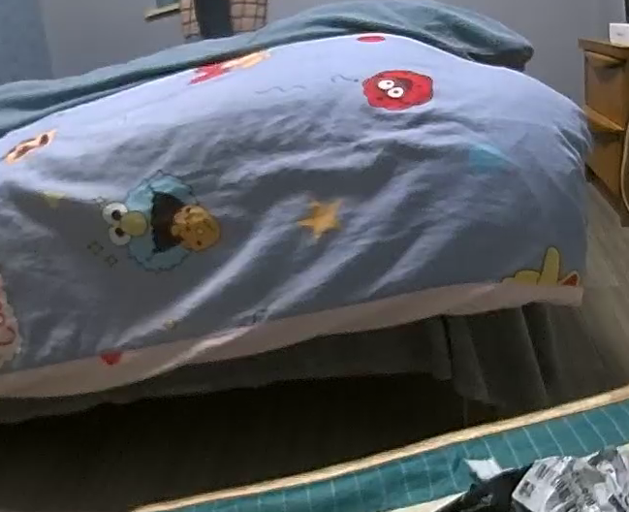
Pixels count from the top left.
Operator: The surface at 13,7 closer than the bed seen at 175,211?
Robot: no
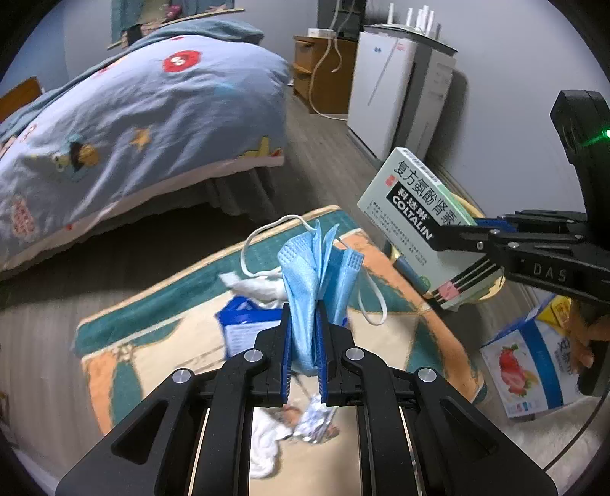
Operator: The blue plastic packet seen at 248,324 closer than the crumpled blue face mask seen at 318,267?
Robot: no
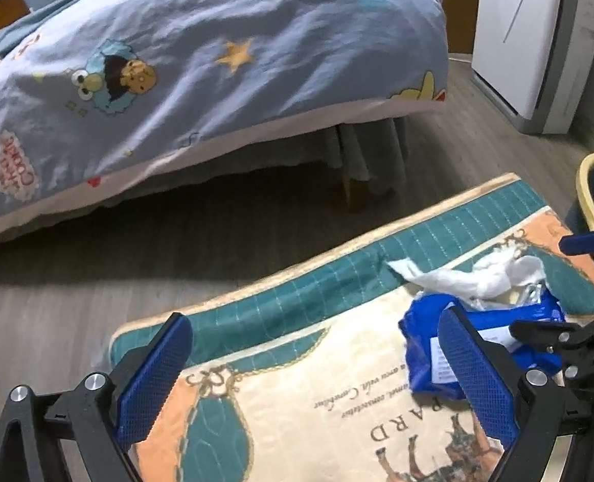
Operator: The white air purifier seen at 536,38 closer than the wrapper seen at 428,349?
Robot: no
